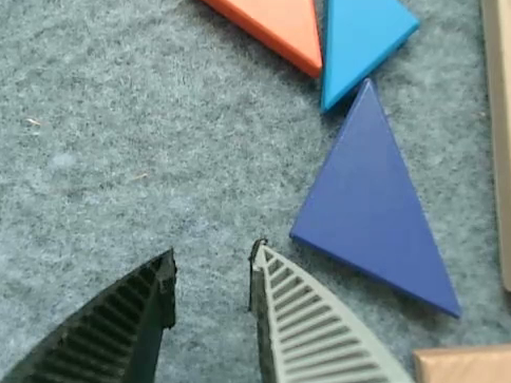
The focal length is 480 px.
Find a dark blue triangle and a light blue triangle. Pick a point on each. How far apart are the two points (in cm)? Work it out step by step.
Dark blue triangle: at (361, 215), depth ≈ 12.4 cm
Light blue triangle: at (371, 23), depth ≈ 12.8 cm
Difference across the image ≈ 5.1 cm
Depth difference = 12.8 − 12.4 = 0.4 cm
Straight-line distance = √(difference across the image² + depth difference²) = √(5.1² + 0.4²) = 5.1 cm
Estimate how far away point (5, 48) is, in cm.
15.3
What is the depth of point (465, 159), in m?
0.13
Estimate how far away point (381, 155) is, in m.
0.12
